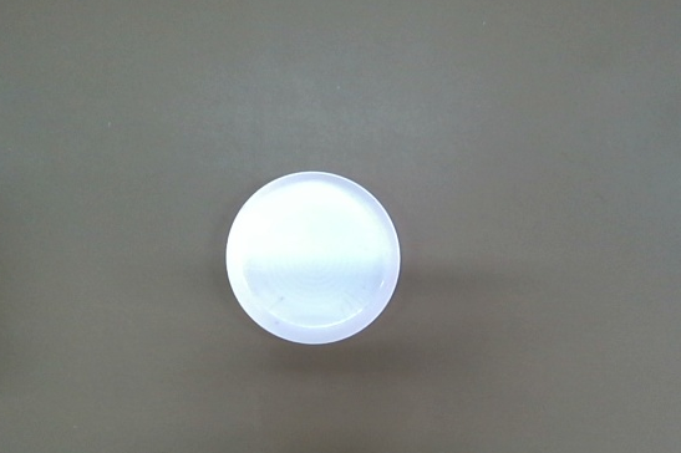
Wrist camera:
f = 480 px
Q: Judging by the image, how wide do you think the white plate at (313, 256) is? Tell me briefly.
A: Edge to edge, the white plate at (313, 256) spans 18.3 cm.
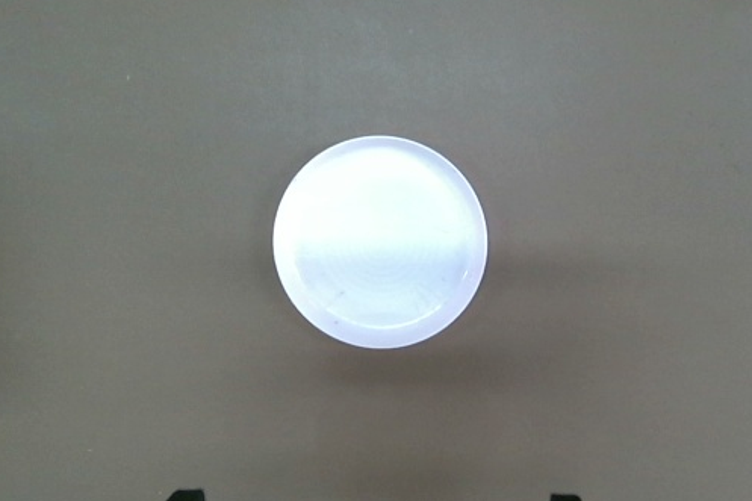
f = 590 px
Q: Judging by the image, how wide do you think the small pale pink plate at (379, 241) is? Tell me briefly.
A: Edge to edge, the small pale pink plate at (379, 241) spans 18.3 cm.
